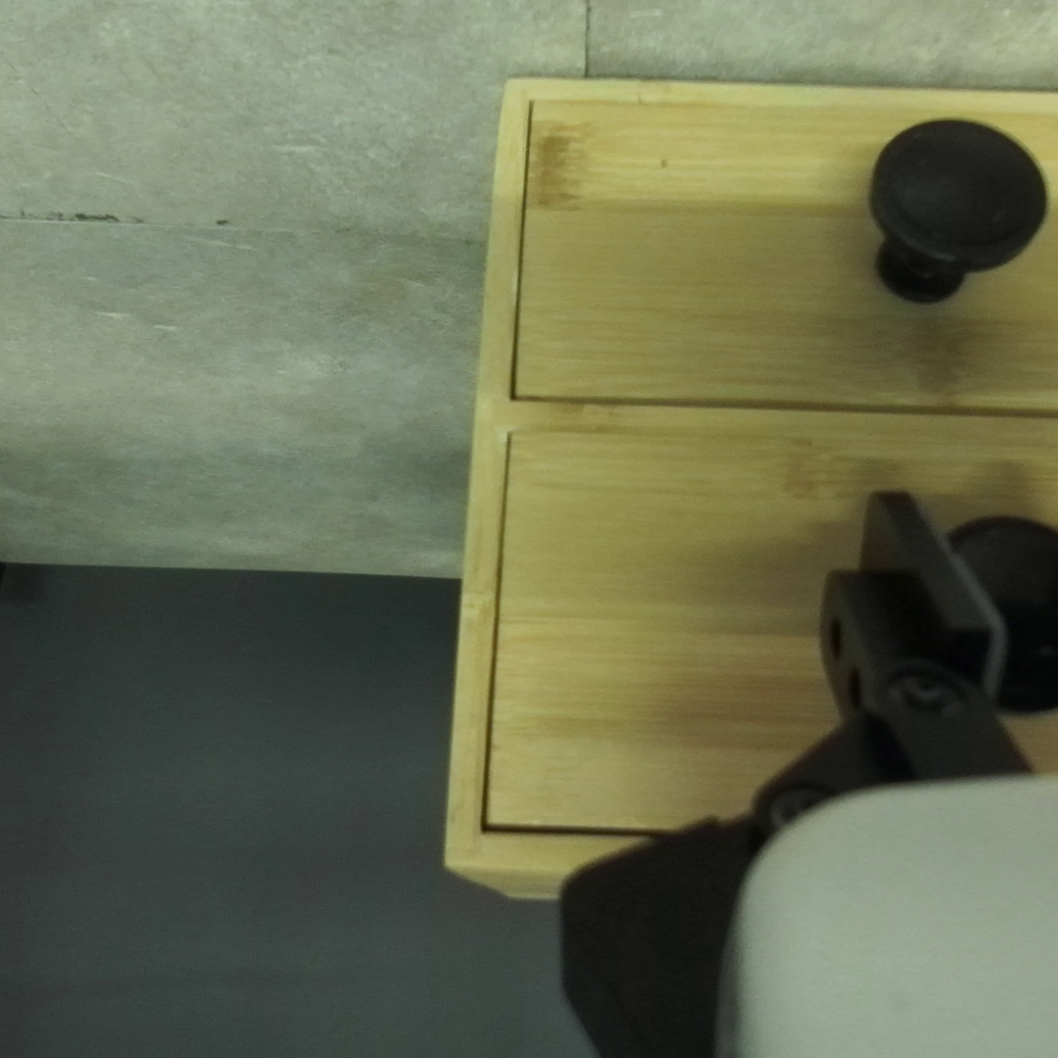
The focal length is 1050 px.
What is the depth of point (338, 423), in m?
0.393
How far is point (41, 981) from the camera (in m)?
0.530
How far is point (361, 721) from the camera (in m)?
0.567
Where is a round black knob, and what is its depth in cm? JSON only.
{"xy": [956, 189], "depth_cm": 17.9}
